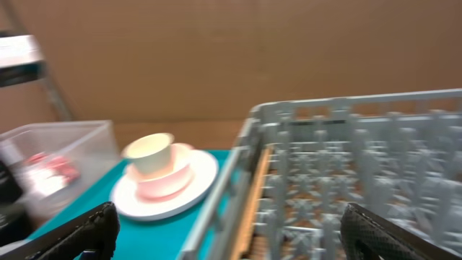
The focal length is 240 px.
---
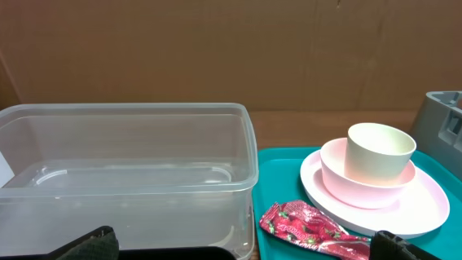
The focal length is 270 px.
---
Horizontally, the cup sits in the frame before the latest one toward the left.
